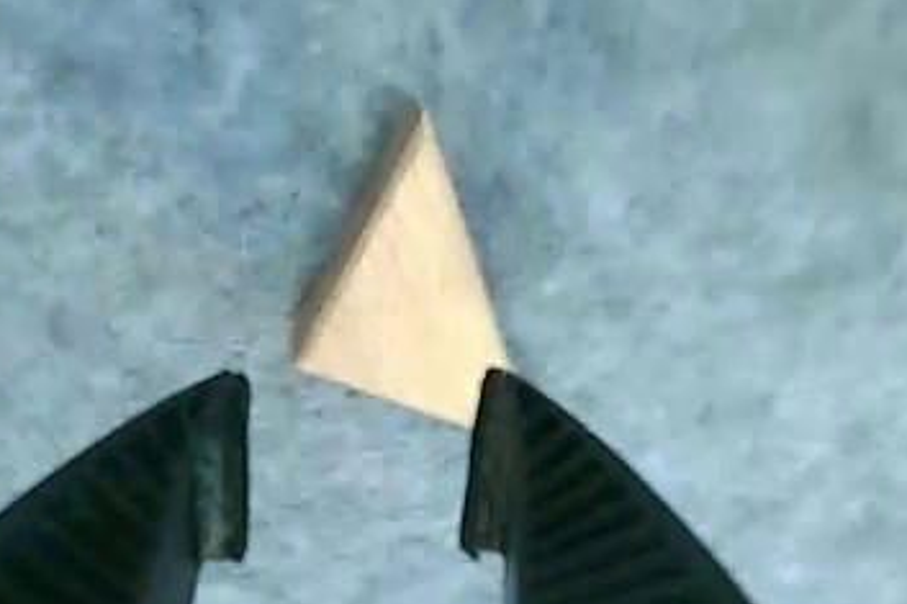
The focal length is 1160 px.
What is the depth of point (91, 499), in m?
0.102
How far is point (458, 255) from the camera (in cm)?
14.3
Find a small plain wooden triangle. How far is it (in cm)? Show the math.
Pixel: (394, 322)
Edge pixels: (345, 232), (493, 311)
Span in the image = √((493 - 345)² + (311 - 232)²) = 168 px
Actual span ≈ 2.2 cm
Depth = focal length × actual span / span in the image = 1160 × 2.2 / 168 = 15.2 cm
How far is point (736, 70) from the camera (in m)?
0.137
